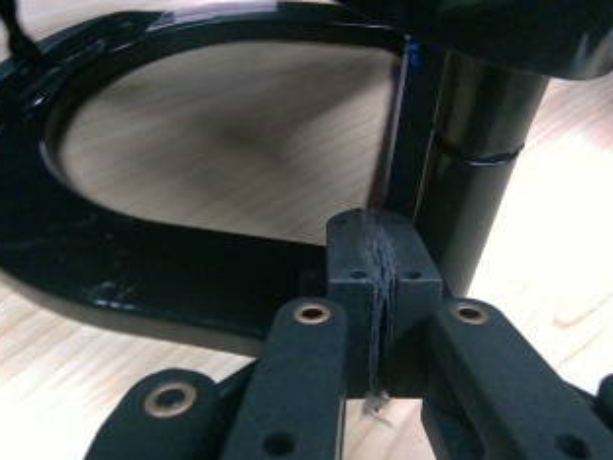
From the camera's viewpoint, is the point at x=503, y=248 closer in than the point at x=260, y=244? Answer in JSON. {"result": false}
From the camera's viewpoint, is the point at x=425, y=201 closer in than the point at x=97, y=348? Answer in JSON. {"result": true}
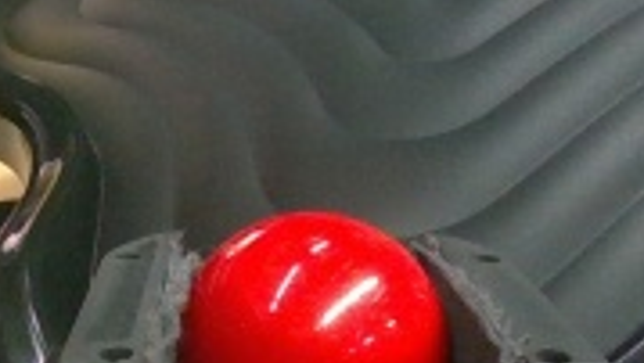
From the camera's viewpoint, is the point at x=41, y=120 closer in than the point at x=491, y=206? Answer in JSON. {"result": false}
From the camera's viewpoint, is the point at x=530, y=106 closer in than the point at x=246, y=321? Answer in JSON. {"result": false}
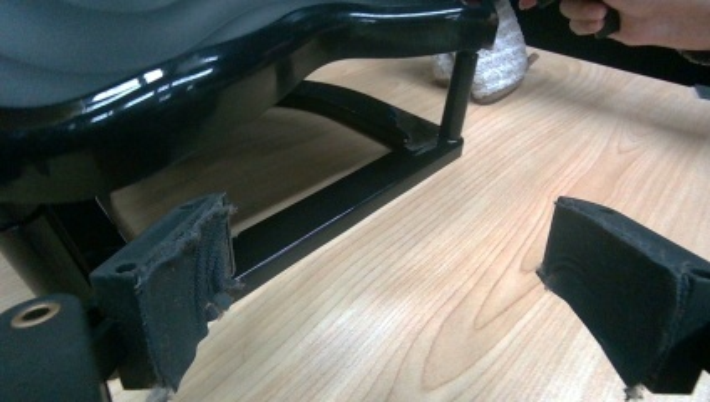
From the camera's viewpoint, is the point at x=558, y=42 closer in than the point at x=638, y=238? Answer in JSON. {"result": false}
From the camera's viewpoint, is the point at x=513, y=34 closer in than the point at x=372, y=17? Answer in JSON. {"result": false}
